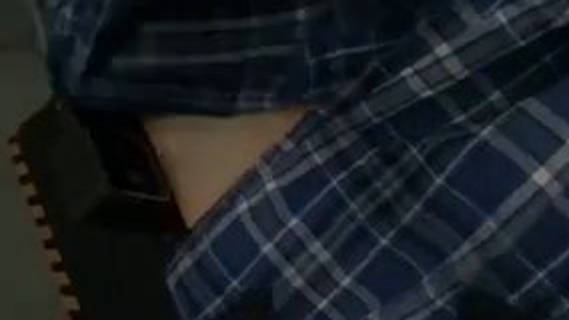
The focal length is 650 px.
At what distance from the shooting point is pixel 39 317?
1495mm

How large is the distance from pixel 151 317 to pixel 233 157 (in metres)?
0.095

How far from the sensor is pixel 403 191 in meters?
0.284

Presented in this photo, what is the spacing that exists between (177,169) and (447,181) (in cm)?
15.6

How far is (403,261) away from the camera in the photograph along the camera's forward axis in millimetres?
279

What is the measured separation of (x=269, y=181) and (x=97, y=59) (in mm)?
113

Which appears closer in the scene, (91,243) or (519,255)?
(519,255)

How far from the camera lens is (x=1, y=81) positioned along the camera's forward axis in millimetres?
1740

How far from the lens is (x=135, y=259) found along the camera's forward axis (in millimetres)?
351

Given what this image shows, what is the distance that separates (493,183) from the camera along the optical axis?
255 mm

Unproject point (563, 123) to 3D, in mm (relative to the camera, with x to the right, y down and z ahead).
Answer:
(107, -14, 246)

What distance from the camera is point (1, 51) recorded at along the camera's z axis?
5.799 feet

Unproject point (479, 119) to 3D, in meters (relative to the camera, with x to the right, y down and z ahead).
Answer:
(0.085, -0.018, 0.281)

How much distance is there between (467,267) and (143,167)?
17.7 cm

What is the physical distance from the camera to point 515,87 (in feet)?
0.910

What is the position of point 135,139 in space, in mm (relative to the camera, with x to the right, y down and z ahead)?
(-81, -11, 360)

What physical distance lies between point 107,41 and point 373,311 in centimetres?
19.1

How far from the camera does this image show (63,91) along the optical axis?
357mm

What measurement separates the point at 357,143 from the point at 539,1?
99 millimetres

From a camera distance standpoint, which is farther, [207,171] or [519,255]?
[207,171]
